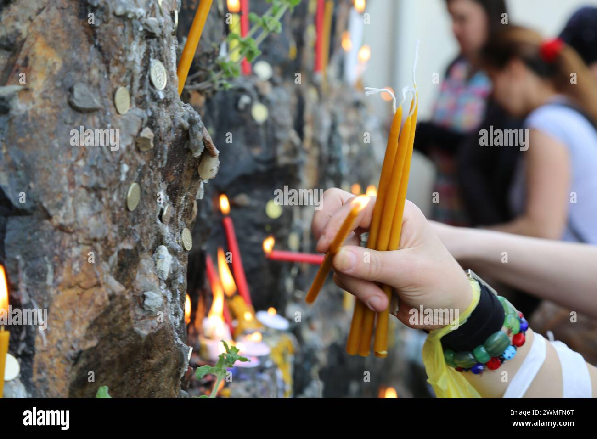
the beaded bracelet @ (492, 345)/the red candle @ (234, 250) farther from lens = the red candle
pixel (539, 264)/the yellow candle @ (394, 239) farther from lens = pixel (539, 264)
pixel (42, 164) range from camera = 52 cm
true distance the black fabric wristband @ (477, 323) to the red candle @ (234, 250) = 38 cm
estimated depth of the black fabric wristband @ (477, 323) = 58 cm
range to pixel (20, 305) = 52 cm
